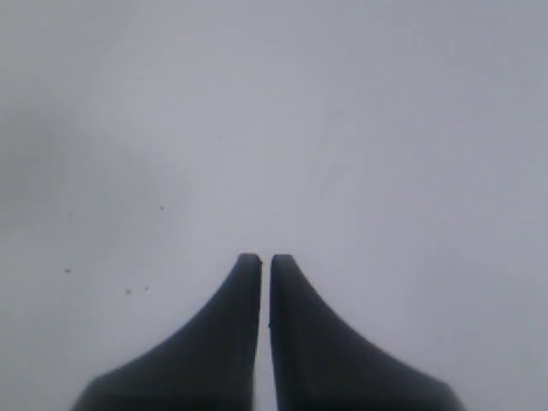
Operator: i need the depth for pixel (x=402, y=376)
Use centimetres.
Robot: 5.9 centimetres
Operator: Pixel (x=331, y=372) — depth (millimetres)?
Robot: 60 millimetres
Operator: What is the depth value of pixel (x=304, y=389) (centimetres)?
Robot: 5.4 centimetres
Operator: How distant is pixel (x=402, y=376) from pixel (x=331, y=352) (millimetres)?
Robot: 12 millimetres
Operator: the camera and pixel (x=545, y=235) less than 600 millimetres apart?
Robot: Yes
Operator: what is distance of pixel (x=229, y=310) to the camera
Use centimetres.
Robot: 8.2 centimetres
